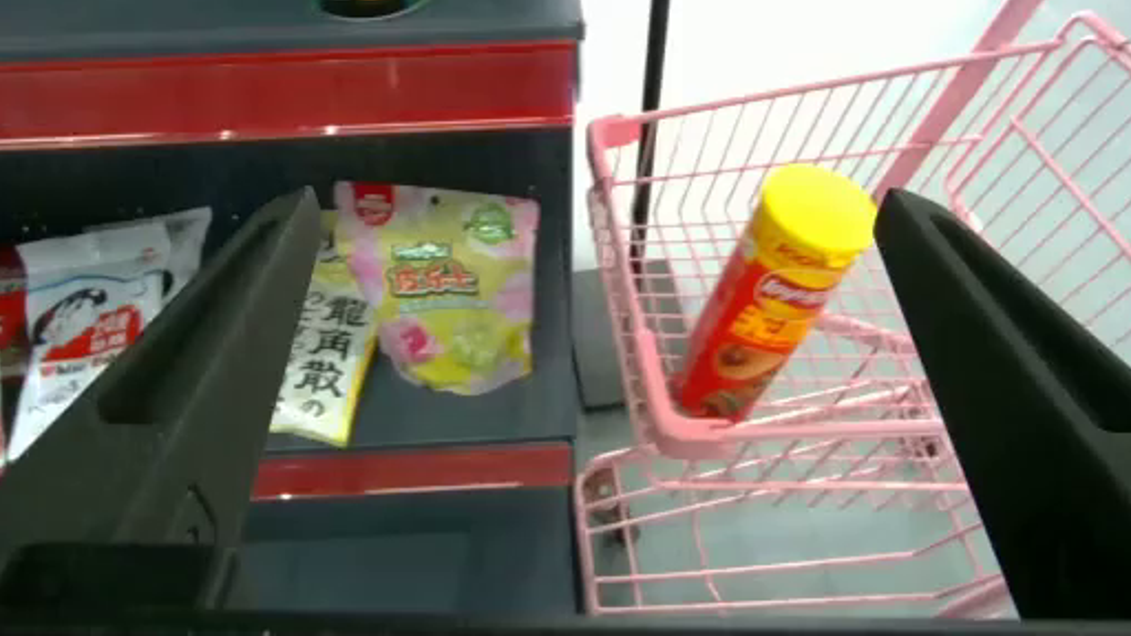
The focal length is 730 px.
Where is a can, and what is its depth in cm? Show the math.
Pixel: (809, 235)
Edge pixels: (722, 274), (816, 319)
Apparent span = √((816 − 722)² + (319 − 274)²) = 104 px
Physical span ≈ 6.4 cm
Depth = focal length × physical span / apparent span = 730 × 6.4 / 104 = 44.9 cm
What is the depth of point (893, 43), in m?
2.13
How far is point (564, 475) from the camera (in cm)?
67.4
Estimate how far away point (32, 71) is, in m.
0.34
